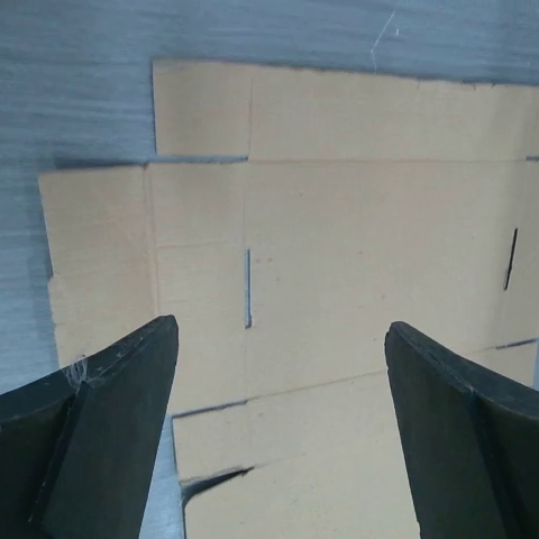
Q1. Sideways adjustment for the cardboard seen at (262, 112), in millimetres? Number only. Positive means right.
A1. -13

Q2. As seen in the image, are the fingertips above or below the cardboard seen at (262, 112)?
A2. below

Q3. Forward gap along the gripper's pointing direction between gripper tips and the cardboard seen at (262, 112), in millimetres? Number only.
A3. 180

